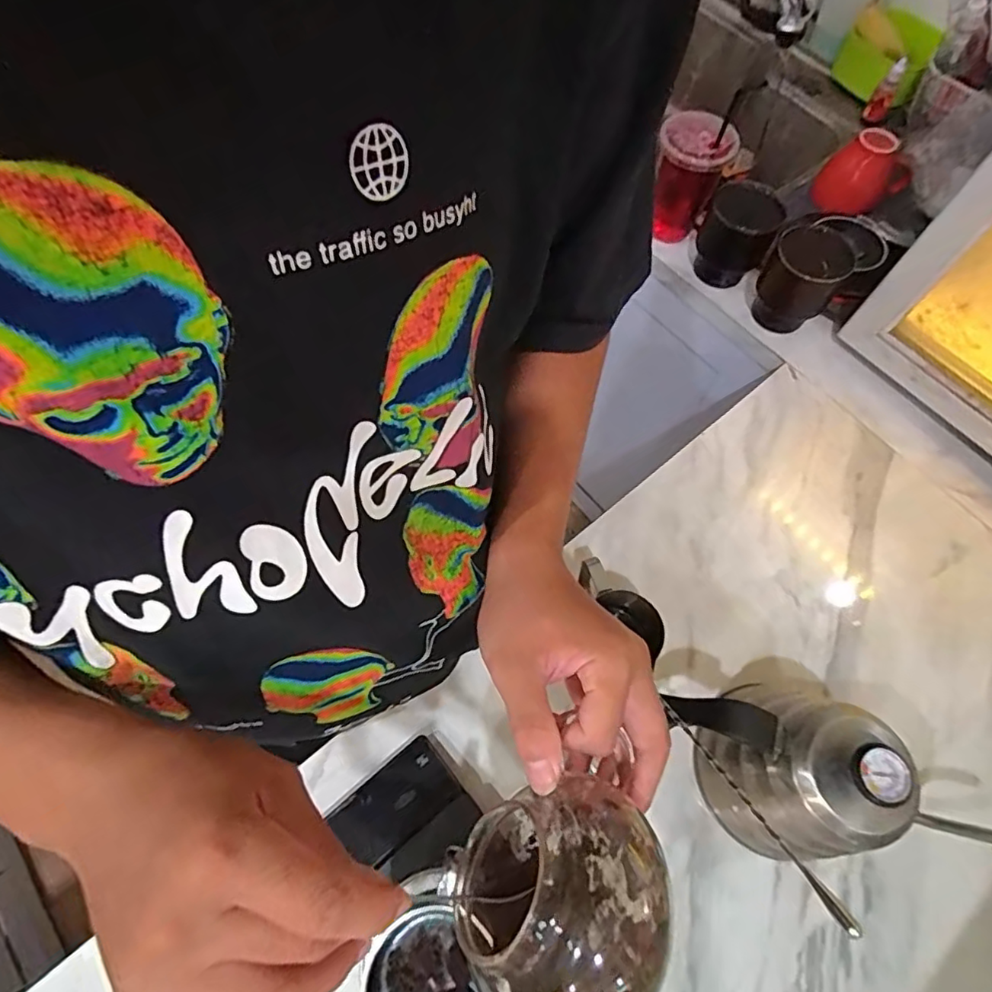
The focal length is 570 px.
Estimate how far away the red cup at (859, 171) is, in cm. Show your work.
Edges: (817, 210), (900, 140)
Real size ≈ 14.0 cm
Size in the image = sqrt((900 - 817)^2 + (210 - 140)^2) = 109 px
Depth = focal length * real size / size in the image = 570 * 14.0 / 109 = 73.2 cm
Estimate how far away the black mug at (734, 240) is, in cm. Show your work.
Edges: (765, 185), (703, 282)
Real size ≈ 13.9 cm
Size in the image = sqrt((765 - 703)^2 + (282 - 185)^2) = 115 px
Depth = focal length * real size / size in the image = 570 * 13.9 / 115 = 68.9 cm
